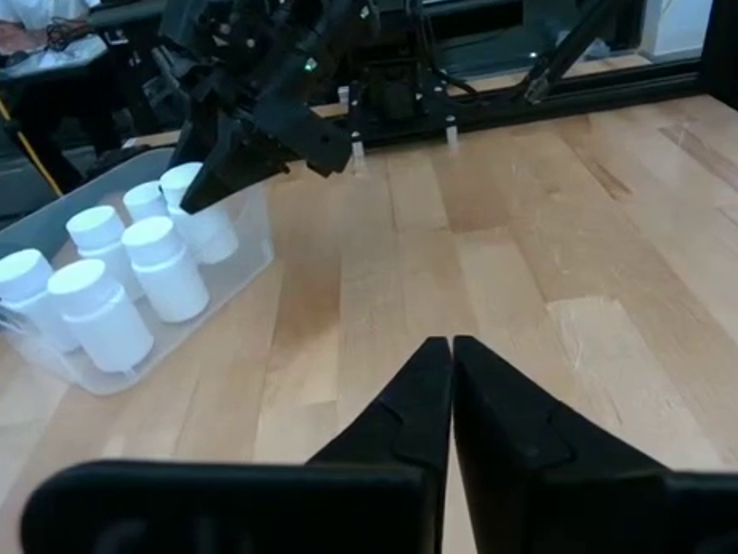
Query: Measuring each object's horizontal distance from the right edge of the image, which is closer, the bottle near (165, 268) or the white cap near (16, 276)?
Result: the bottle
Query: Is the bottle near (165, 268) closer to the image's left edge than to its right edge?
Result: yes
